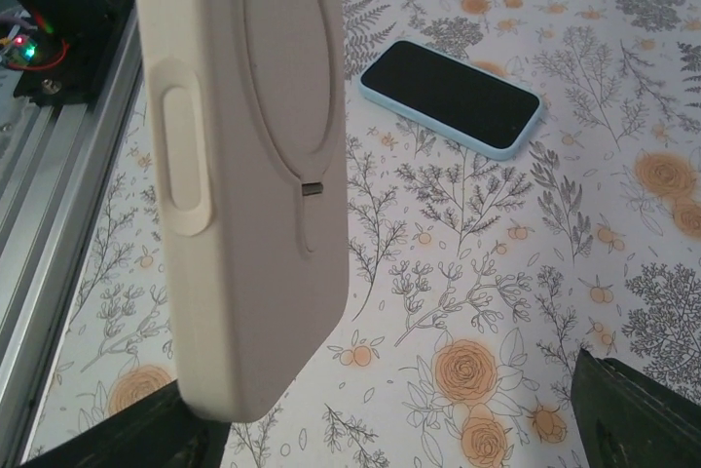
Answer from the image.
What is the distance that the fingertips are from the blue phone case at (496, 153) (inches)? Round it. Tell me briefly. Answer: 10 inches from the fingertips.
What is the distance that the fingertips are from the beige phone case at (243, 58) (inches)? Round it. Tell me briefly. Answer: 3 inches from the fingertips.
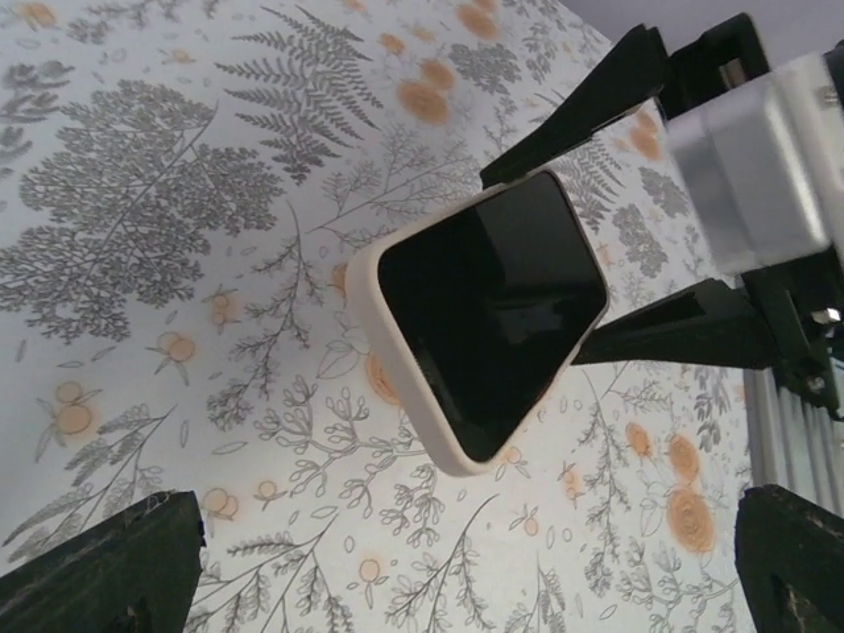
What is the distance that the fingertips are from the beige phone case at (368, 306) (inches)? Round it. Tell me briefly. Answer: 3 inches from the fingertips.
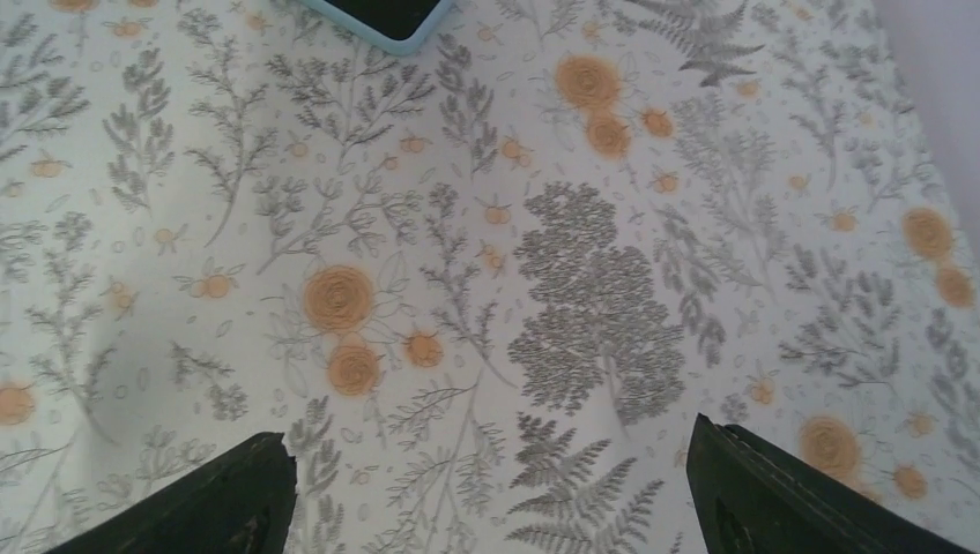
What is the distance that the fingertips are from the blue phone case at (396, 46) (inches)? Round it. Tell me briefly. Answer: 12 inches from the fingertips.
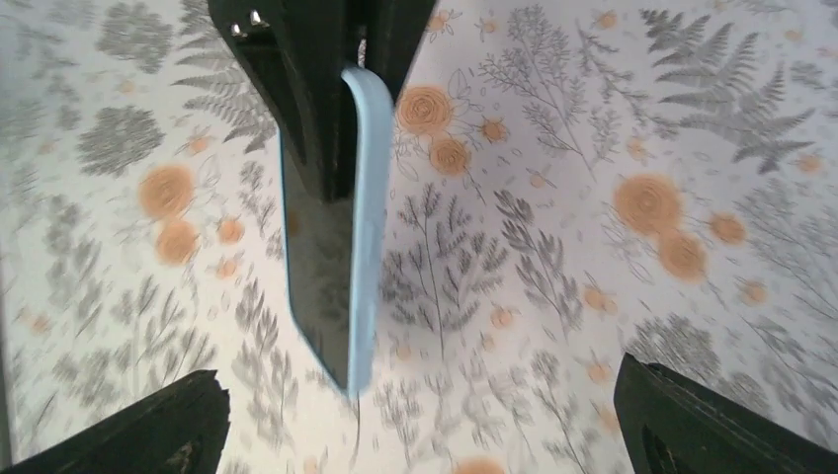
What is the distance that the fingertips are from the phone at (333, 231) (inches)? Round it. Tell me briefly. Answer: 3 inches from the fingertips.
